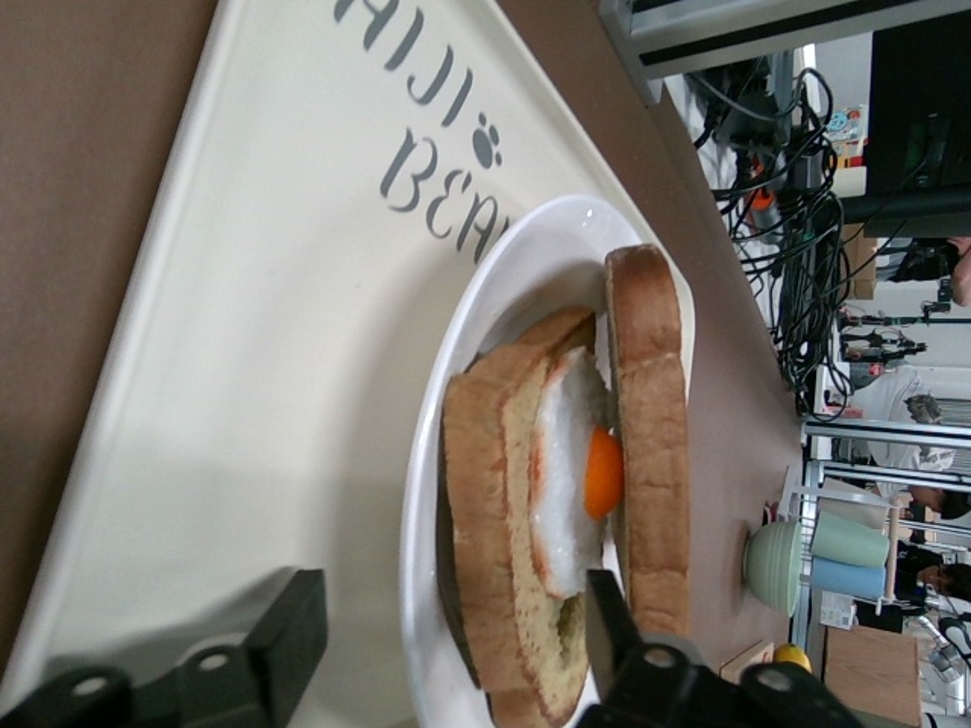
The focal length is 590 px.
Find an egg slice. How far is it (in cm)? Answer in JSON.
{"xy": [574, 401], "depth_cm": 19.9}
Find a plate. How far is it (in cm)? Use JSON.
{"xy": [543, 266], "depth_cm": 21.3}
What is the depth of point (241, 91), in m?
0.135
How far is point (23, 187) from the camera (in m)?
0.103
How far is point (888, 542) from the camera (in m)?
0.958
